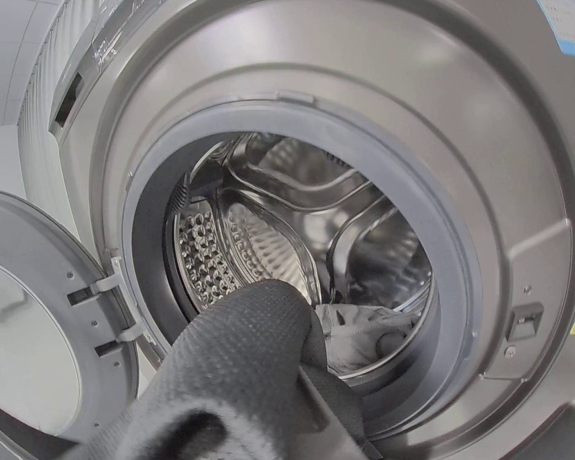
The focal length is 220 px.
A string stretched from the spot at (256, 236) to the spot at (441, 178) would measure 42.1 centimetres.
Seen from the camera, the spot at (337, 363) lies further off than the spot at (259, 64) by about 16.1 centimetres.
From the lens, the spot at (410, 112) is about 8.9 centimetres away.
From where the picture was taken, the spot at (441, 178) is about 9.1 centimetres away.
